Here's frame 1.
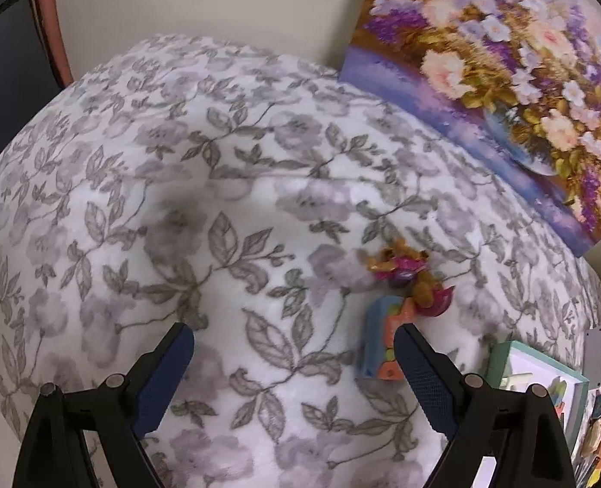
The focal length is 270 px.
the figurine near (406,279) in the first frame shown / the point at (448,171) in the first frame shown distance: 200 millimetres
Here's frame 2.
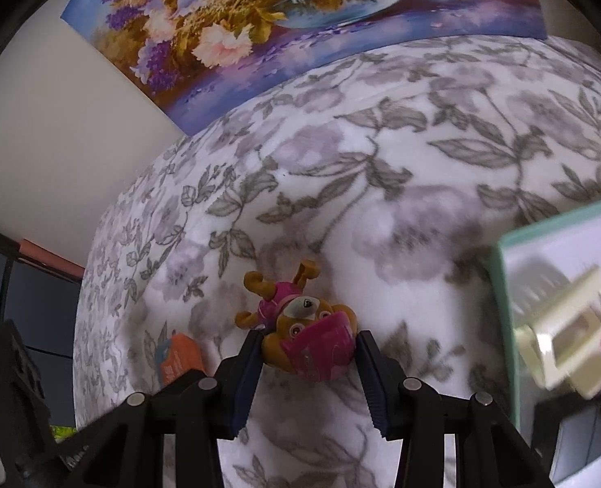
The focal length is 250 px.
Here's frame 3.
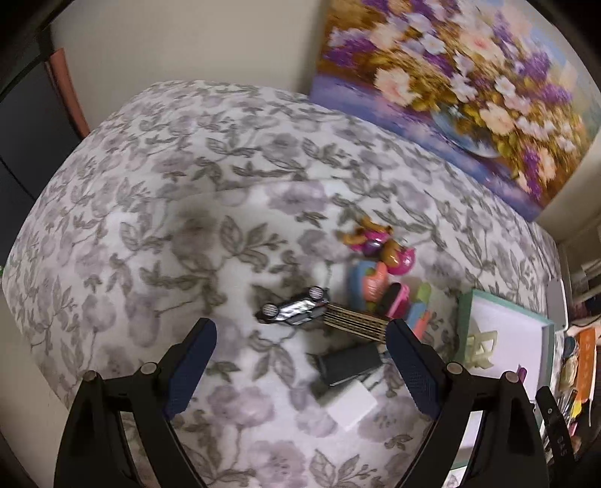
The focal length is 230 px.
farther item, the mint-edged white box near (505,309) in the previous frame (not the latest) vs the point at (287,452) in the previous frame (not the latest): the point at (287,452) in the previous frame (not the latest)
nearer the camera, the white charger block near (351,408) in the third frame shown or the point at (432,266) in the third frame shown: the white charger block near (351,408) in the third frame shown
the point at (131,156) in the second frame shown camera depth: 438 millimetres
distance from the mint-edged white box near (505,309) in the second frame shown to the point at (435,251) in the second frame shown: 54 millimetres
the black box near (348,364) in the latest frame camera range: 176 millimetres
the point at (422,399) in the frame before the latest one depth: 60 millimetres
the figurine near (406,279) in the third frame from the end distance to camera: 211 millimetres
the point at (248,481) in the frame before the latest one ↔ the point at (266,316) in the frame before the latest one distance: 131 millimetres
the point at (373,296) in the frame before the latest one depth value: 130 millimetres
